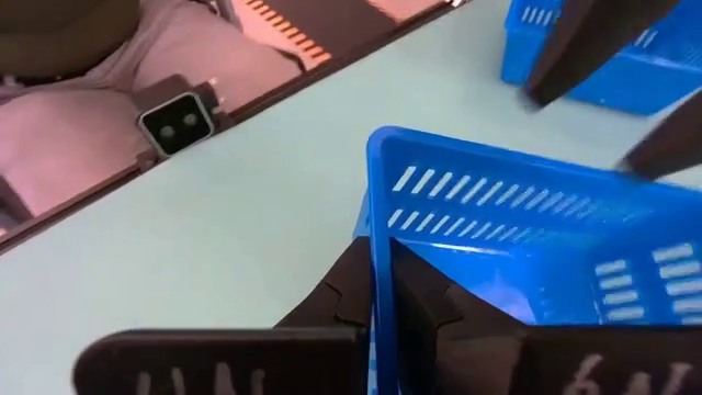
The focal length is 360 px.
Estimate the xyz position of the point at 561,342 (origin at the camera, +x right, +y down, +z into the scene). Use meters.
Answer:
(0.022, 0.015, 0.037)

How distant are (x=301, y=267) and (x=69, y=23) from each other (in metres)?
0.57

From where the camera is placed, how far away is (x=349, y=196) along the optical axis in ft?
0.85

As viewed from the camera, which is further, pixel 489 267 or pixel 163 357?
pixel 489 267

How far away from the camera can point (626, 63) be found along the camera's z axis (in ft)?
0.84

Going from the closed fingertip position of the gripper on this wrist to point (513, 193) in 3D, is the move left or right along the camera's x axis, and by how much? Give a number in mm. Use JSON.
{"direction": "right", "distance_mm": 53}

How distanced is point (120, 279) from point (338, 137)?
18.0 centimetres

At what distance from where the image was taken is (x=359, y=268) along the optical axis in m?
0.08

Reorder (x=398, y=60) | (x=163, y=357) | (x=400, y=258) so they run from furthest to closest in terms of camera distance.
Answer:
(x=398, y=60), (x=400, y=258), (x=163, y=357)

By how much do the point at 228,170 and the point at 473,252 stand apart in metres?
0.18

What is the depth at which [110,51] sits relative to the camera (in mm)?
587

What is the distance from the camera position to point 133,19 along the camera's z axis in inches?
23.78

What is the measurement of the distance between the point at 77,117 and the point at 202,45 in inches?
8.89

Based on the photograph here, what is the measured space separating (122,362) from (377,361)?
0.176ft

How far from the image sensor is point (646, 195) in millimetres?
148

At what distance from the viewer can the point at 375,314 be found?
83mm

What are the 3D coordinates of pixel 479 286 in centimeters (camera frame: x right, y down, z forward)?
(5.9, 4.1, 16.3)

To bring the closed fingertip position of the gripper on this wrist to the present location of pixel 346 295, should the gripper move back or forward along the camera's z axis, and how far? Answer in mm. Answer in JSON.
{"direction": "back", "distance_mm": 38}

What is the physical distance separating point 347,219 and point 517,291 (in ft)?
0.39

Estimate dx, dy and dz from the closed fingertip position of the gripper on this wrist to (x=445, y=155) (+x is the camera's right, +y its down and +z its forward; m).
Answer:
(0.021, -0.032, 0.010)

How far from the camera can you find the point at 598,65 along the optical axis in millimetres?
118

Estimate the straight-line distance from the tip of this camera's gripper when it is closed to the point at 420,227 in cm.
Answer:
4.8

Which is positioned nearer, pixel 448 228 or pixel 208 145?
pixel 448 228

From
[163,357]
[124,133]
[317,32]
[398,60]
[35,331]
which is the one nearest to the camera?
[163,357]

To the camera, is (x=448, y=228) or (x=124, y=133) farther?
(x=124, y=133)

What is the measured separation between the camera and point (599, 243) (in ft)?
0.59

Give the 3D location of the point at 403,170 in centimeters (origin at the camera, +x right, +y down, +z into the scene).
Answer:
(1.8, -0.9, 12.4)
